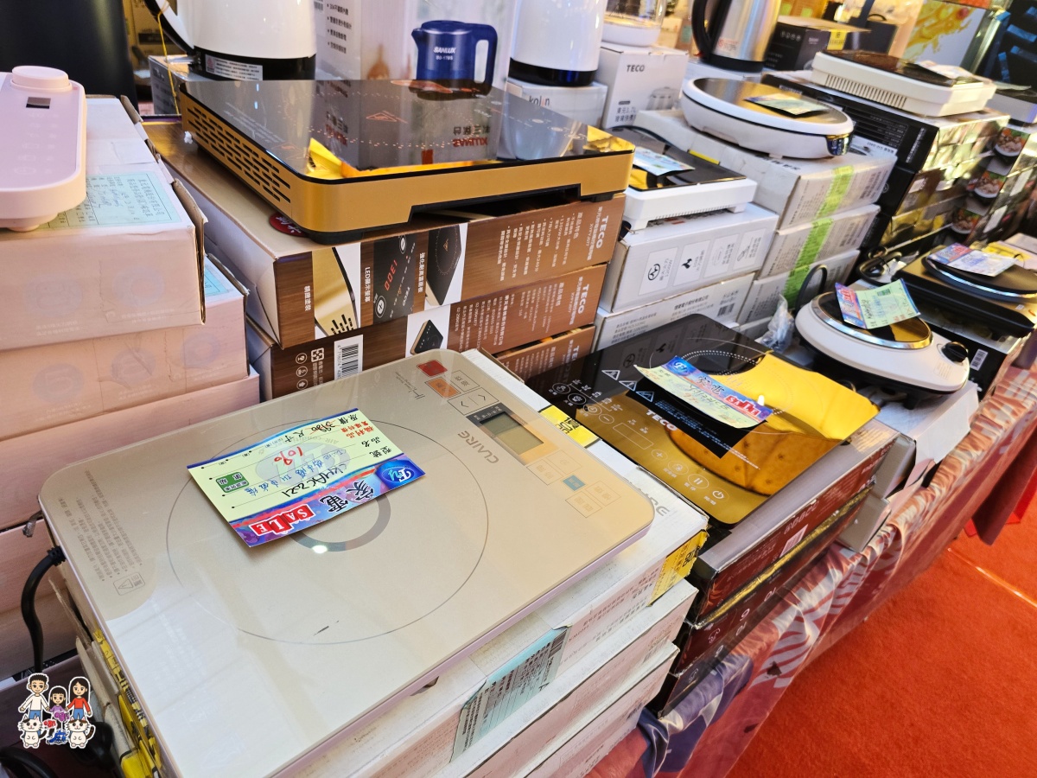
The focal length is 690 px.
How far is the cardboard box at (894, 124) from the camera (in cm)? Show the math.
Opposite edges: (761, 82), (1000, 132)
True size ≈ 48.0 cm
Apparent size = √((1000 - 761)² + (132 - 82)²) = 244 px
Distance = focal length · true size / apparent size = 690 · 48.0 / 244 = 135.7 cm
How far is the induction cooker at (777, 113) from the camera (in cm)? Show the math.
Opposite edges: (681, 95), (848, 142)
True size ≈ 31.2 cm
Apparent size = √((848 - 681)² + (142 - 95)²) = 173 px
Distance = focal length · true size / apparent size = 690 · 31.2 / 173 = 124.4 cm
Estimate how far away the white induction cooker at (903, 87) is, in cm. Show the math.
Opposite edges: (811, 64), (993, 96)
True size ≈ 35.0 cm
Apparent size = √((993 - 811)² + (96 - 64)²) = 185 px
Distance = focal length · true size / apparent size = 690 · 35.0 / 185 = 130.5 cm
